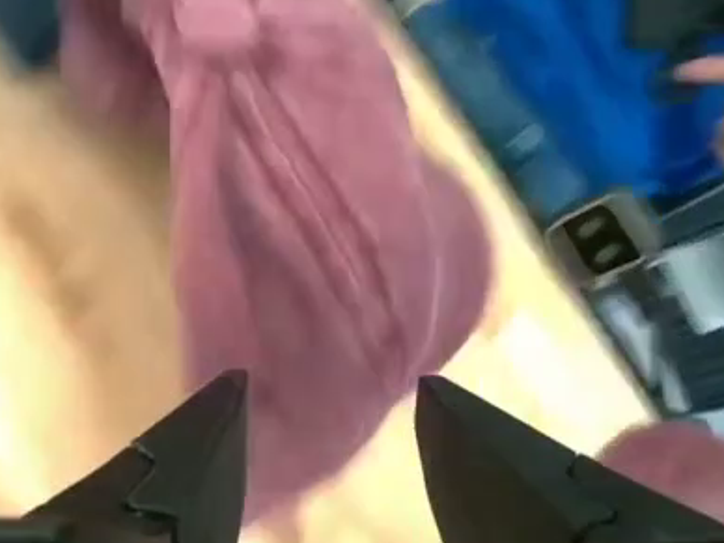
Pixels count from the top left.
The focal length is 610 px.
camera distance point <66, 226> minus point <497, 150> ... -53.2 cm
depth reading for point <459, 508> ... 8.9 cm
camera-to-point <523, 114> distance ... 75.9 cm
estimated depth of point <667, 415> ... 40.4 cm
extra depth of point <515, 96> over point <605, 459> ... 43.3 cm
